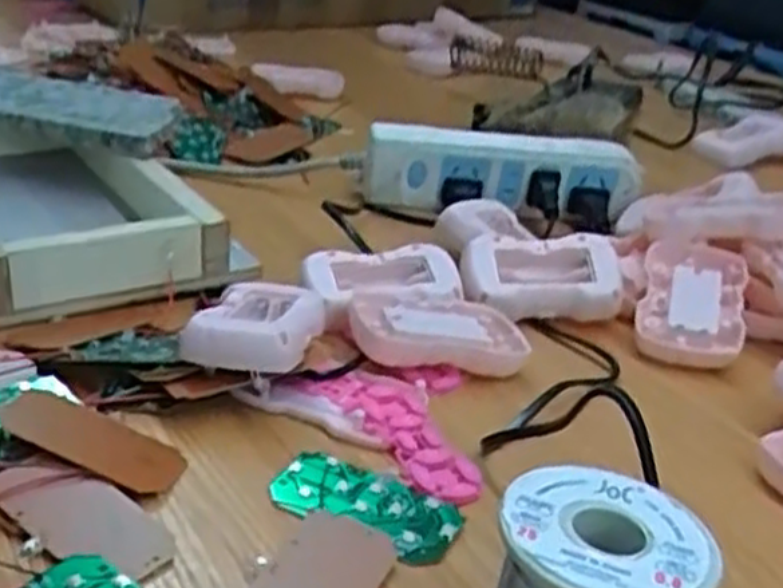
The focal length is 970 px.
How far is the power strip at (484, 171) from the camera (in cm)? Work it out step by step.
Edge pixels: (362, 163), (641, 189)
Actual size ~ 19.7 cm
Size in the image = sqrt((641 - 362)**2 + (189 - 163)**2) = 280 px
Distance = focal length * actual size / size in the image = 970 * 19.7 / 280 = 68.2 cm
